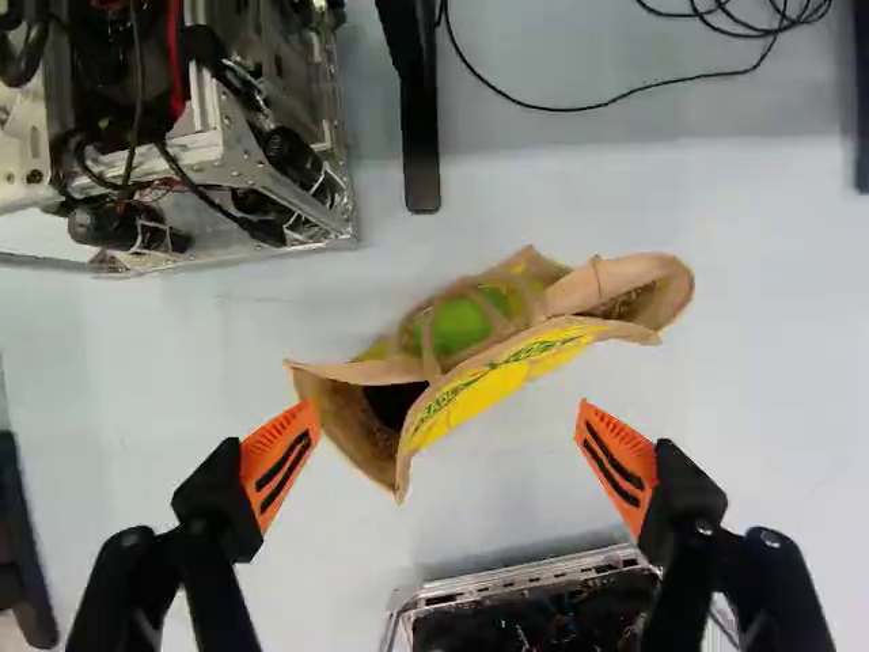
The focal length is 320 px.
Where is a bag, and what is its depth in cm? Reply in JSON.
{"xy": [505, 325], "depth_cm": 41.6}
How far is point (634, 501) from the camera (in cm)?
12.5
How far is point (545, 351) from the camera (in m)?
0.525
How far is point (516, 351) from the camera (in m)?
0.450
